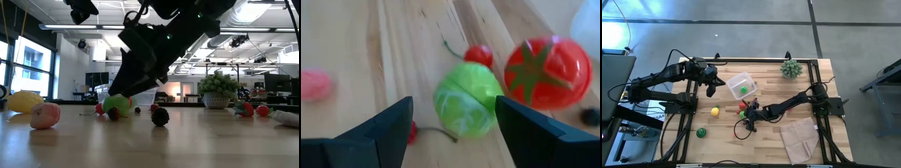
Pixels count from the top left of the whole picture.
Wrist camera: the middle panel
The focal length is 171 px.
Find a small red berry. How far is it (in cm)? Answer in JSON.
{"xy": [478, 54], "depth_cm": 14.3}
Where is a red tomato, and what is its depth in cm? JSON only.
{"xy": [547, 73], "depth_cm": 10.7}
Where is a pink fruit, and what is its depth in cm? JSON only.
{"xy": [309, 84], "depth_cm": 13.8}
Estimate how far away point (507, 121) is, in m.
0.090
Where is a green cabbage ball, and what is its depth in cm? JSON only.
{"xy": [469, 99], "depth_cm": 11.1}
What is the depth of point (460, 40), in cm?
17.6
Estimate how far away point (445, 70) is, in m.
0.161
